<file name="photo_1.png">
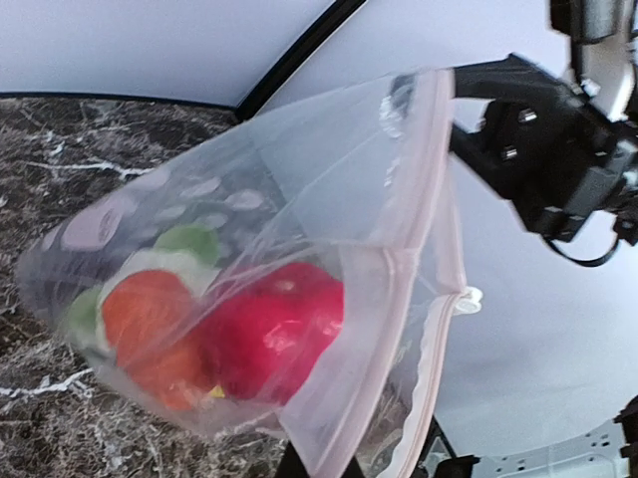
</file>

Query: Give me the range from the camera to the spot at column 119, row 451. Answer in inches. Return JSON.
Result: {"estimate_in": 9.3}
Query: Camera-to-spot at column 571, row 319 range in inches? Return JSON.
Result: {"estimate_in": 16.8}
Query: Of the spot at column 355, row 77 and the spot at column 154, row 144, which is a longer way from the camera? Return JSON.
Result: {"estimate": "spot at column 355, row 77"}
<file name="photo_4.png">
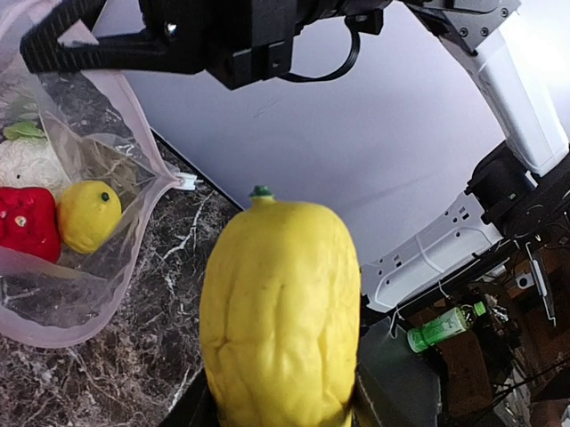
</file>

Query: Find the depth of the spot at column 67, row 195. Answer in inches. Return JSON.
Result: {"estimate_in": 8.3}
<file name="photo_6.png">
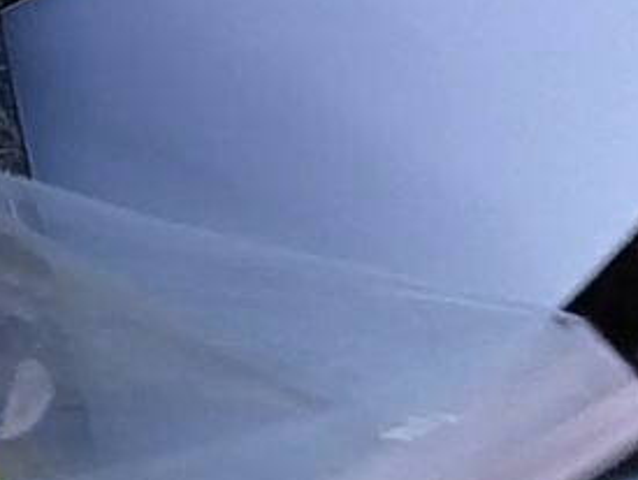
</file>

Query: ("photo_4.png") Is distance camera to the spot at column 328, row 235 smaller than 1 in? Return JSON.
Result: {"estimate": false}
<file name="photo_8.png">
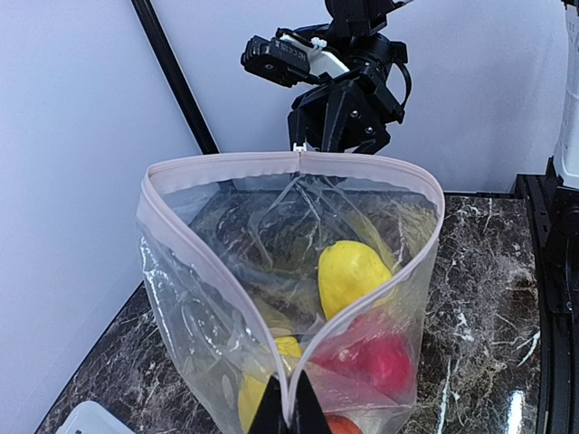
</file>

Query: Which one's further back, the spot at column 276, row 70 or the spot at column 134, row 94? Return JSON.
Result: {"estimate": "spot at column 134, row 94"}
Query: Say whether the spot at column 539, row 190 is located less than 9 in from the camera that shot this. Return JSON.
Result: {"estimate": false}
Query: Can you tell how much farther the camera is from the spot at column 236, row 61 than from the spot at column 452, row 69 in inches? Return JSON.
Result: {"estimate_in": 6.7}
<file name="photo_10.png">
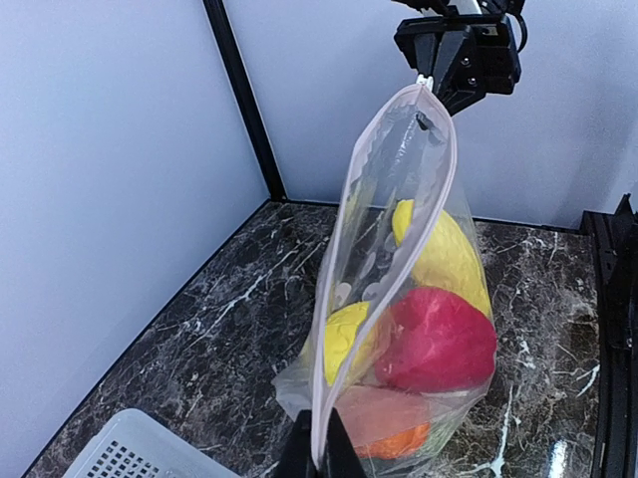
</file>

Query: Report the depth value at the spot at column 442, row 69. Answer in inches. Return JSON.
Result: {"estimate_in": 8.5}
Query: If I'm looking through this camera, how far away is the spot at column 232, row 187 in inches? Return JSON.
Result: {"estimate_in": 30.2}
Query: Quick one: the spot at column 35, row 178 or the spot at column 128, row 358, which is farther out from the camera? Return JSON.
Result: {"estimate": "spot at column 128, row 358"}
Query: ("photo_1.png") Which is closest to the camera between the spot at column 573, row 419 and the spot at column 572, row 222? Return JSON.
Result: {"estimate": "spot at column 572, row 222"}
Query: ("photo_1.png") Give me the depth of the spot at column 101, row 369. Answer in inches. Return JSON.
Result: {"estimate_in": 10.5}
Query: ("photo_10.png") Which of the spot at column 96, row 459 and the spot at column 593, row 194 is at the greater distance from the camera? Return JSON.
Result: {"estimate": "spot at column 593, row 194"}
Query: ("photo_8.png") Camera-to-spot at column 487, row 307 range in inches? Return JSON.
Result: {"estimate_in": 13.1}
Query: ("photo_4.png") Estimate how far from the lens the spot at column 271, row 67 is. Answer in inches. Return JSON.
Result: {"estimate_in": 4.5}
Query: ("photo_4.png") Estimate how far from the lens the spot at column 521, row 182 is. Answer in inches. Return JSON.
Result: {"estimate_in": 10.1}
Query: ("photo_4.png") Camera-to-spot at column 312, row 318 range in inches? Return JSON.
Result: {"estimate_in": 2.4}
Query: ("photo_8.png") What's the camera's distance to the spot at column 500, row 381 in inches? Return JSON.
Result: {"estimate_in": 10.1}
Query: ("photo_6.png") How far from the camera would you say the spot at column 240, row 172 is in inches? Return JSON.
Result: {"estimate_in": 25.1}
